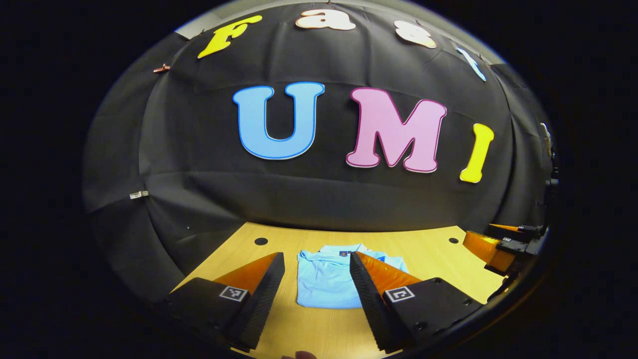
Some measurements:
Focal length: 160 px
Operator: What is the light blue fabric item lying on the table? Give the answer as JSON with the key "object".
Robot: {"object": "folded shirt"}
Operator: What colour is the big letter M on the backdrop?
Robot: Pink
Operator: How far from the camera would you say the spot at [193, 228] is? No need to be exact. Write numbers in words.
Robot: Fifty-four centimetres
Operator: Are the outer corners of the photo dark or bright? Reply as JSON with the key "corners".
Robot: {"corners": "dark"}
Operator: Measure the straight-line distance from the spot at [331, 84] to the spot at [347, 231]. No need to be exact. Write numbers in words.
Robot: Sixty-three centimetres
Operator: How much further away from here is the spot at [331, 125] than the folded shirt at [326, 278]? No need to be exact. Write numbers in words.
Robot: Eight centimetres
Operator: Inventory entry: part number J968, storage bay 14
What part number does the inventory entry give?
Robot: The part number given is J968.
